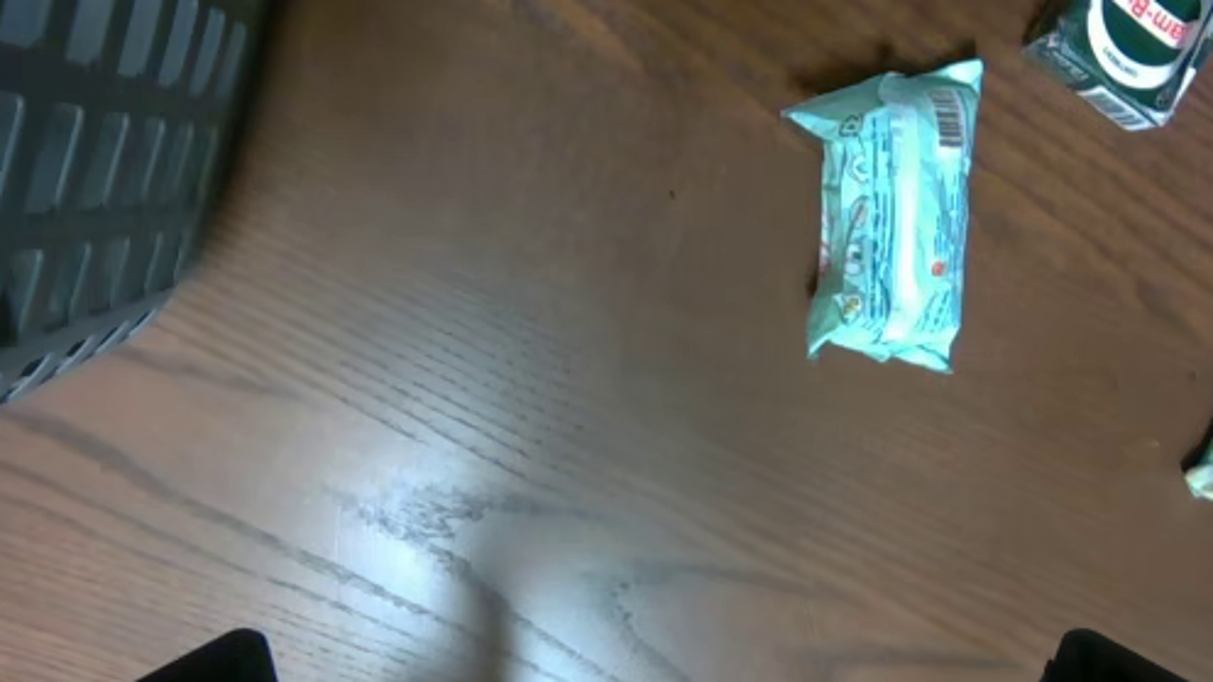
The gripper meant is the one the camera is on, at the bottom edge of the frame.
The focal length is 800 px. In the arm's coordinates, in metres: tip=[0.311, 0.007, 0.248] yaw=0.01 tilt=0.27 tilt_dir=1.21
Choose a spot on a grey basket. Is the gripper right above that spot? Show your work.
Grey basket: pixel (57, 64)
Going straight down, the gripper lands at: (593, 357)
Gap right in the picture ≈ -0.118 m
Gap up in the picture ≈ 0.087 m
Picture right, in the arm's axes = (cos(yaw), sin(yaw)) = (cos(0.01), sin(0.01)) = (1.000, 0.010)
Picture up, in the arm's axes = (-sin(yaw), cos(yaw)) = (-0.010, 1.000)
Move = gap right · picture right + gap up · picture up = -0.118 · (1.000, 0.010) + 0.087 · (-0.010, 1.000) = (-0.119, 0.086) m
New position = tip + move = (0.311, 0.007) + (-0.119, 0.086) = (0.192, 0.093) m
Distance to move = √((-0.119)² + 0.086²) = 0.147 m
Lined up (within 0.02 m)? 0.147 ≥ 0.02, so no
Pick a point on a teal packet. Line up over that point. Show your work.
Teal packet: pixel (888, 125)
Going straight down, the gripper lands at: (593, 357)
Gap right in the picture ≈ 0.112 m
Gap up in the picture ≈ 0.094 m
Picture right, in the arm's axes = (cos(yaw), sin(yaw)) = (cos(0.01), sin(0.01)) = (1.000, 0.010)
Picture up, in the arm's axes = (-sin(yaw), cos(yaw)) = (-0.010, 1.000)
Move = gap right · picture right + gap up · picture up = 0.112 · (1.000, 0.010) + 0.094 · (-0.010, 1.000) = (0.111, 0.095) m
New position = tip + move = (0.311, 0.007) + (0.111, 0.095) = (0.422, 0.102) m
Distance to move = √(0.111² + 0.095²) = 0.146 m
Lined up before moving (within 0.02 m)? 0.146 ≥ 0.02, so no
